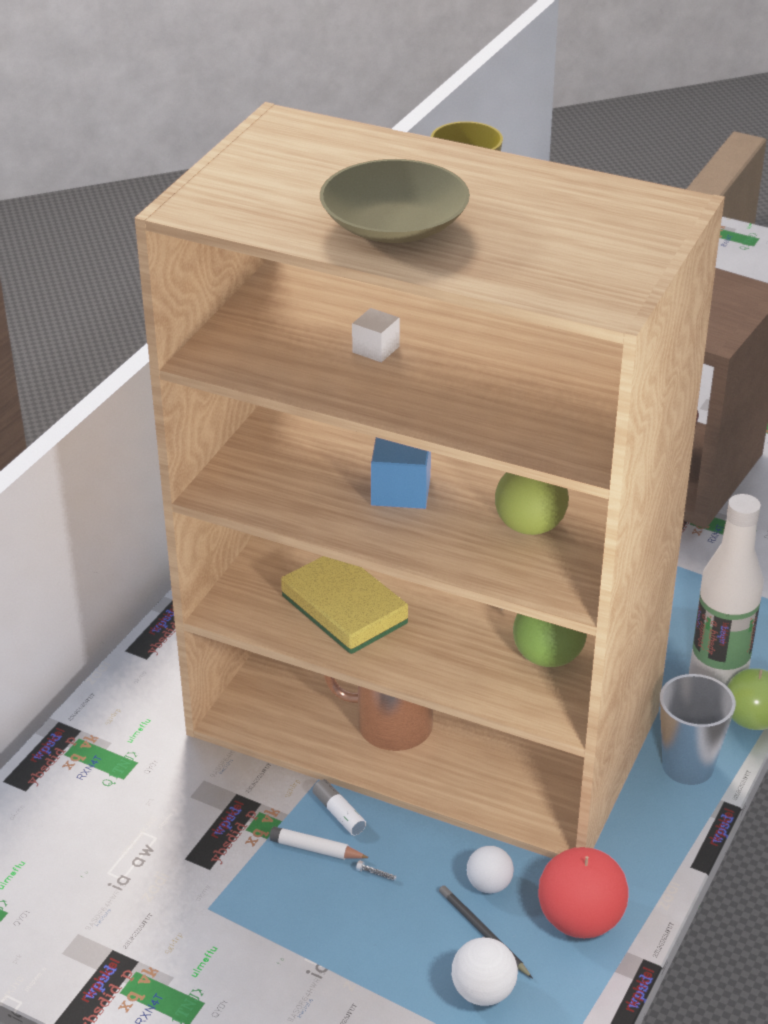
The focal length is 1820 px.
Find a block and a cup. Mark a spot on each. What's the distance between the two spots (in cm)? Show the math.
Block: at (399, 475), depth ≈ 161.6 cm
Cup: at (693, 726), depth ≈ 171.6 cm
Difference in the image plane ≈ 36.3 cm
Depth difference = 171.6 - 161.6 = 10.0 cm
Straight-line distance = √(difference in the image plane² + depth difference²) = √(36.3² + 10.0²) = 37.7 cm
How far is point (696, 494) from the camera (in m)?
2.11
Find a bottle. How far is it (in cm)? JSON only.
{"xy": [729, 597], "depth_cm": 178.9}
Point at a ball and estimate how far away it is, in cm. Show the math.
Location: (484, 971)
Opposite edges: (484, 938), (484, 1005)
Apparent span = 1005 - 938 = 67 px
Physical span ≈ 5.6 cm
Depth = focal length · physical span / apparent span = 1820 · 5.6 / 67 = 152.1 cm
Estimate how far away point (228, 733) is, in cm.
182.3
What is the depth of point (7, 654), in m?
1.79
